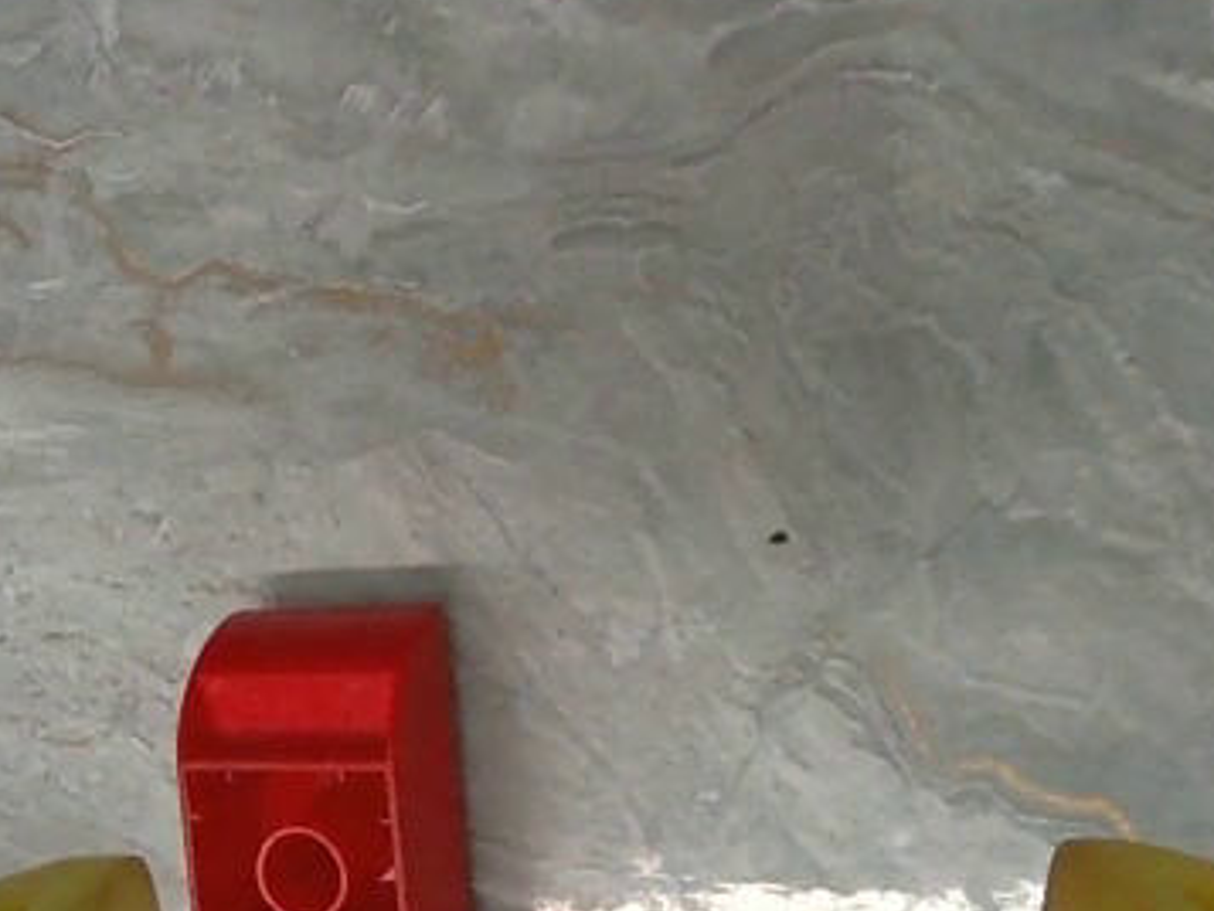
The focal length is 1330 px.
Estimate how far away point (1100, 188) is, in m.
0.161
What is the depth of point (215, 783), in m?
0.174
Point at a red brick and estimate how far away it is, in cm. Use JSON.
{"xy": [331, 837], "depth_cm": 17.0}
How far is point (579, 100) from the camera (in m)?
0.178
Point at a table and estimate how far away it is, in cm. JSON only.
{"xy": [1028, 277], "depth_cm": 16.3}
